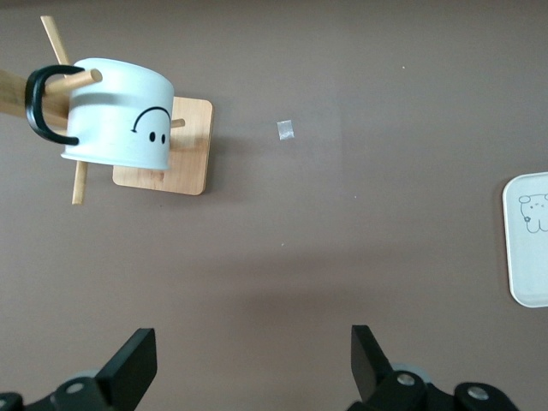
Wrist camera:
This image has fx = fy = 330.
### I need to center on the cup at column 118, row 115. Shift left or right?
The answer is left.

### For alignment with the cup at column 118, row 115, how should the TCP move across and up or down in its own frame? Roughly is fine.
It's 5 inches to the left and 5 inches up in the gripper's frame.

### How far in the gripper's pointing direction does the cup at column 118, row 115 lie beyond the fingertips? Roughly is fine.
5 inches.

